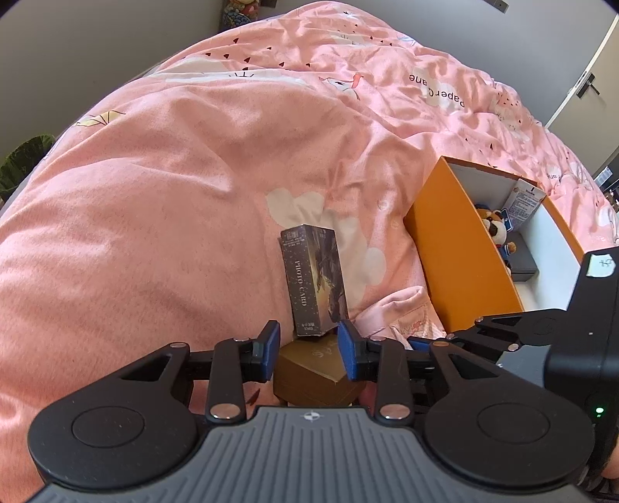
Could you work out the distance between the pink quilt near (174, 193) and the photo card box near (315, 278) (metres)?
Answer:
~0.123 metres
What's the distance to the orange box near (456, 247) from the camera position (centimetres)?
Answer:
~26.9 centimetres
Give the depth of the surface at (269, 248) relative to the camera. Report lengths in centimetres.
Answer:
~22.8 centimetres
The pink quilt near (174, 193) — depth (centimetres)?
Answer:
~16.6 centimetres
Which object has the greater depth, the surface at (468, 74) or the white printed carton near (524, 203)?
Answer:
The surface at (468, 74)
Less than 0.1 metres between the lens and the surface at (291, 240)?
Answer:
No
